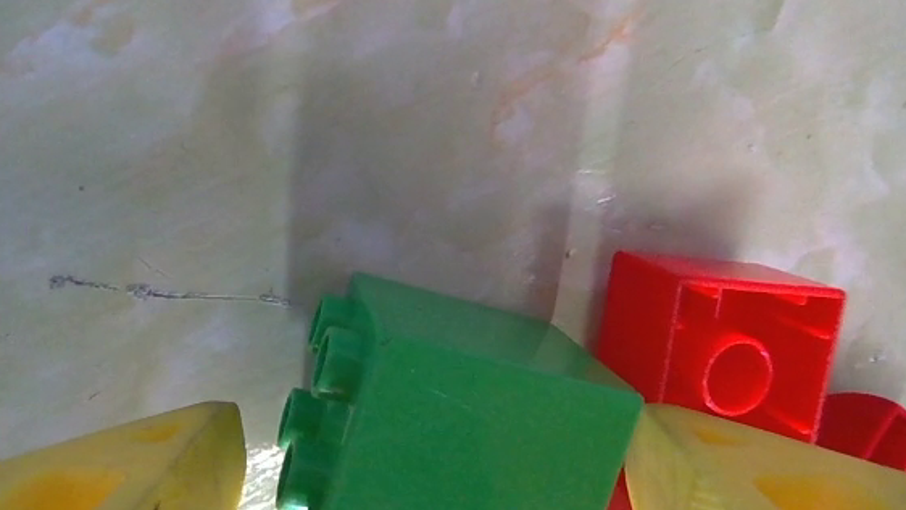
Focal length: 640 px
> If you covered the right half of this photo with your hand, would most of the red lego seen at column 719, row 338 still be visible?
no
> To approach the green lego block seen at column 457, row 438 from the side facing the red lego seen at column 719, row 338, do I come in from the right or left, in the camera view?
right
